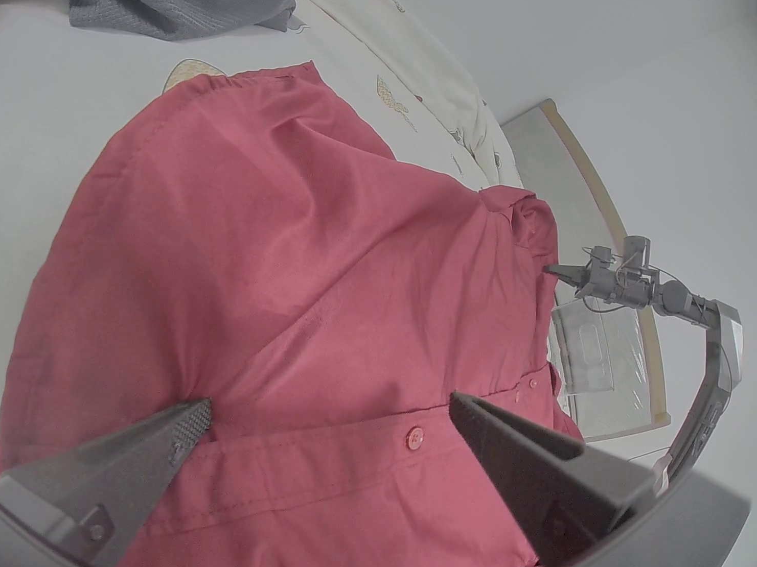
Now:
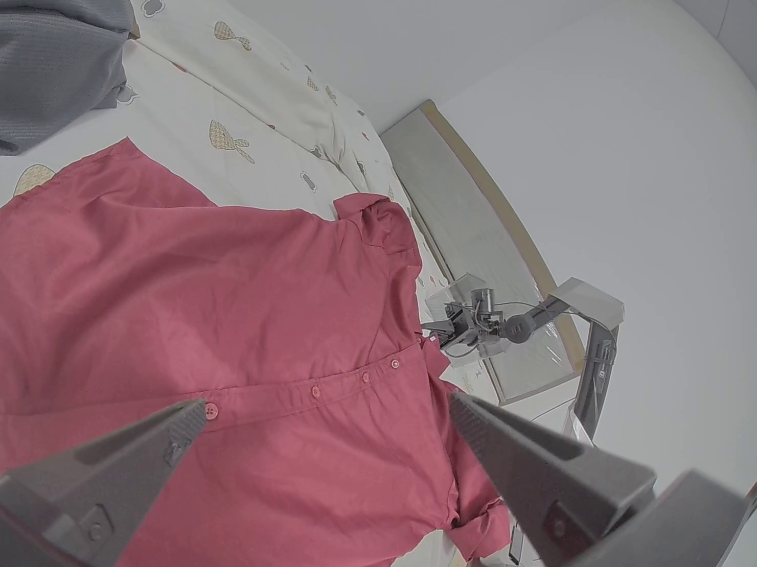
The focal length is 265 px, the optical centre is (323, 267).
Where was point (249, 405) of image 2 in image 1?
[442, 419]
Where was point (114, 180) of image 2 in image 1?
[306, 104]
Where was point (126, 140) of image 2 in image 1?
[309, 64]
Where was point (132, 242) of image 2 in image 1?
[355, 184]
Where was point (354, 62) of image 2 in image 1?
[483, 47]
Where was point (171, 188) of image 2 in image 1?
[362, 134]
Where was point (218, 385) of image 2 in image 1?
[421, 393]
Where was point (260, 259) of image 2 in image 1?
[451, 240]
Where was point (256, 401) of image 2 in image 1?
[446, 414]
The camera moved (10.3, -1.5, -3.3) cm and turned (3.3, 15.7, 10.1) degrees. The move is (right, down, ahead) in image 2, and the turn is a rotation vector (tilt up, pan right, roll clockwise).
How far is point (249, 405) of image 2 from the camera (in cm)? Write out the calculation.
Same point in image 1: (442, 419)
Lens distortion: too large to triangulate
Depth by eye ≈ 18.2 cm
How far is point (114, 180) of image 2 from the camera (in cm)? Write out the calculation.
Same point in image 1: (306, 104)
Lens distortion: too large to triangulate
Depth by eye ≈ 17.7 cm
